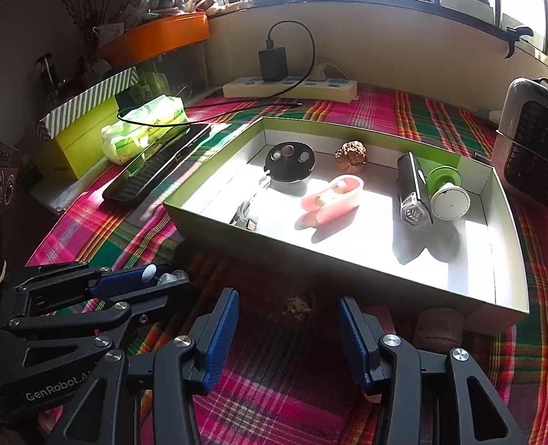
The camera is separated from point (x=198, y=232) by 16.1 cm.
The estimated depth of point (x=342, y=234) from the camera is 16.6 cm.
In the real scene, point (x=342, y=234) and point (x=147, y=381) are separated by 14.7 cm, point to point.
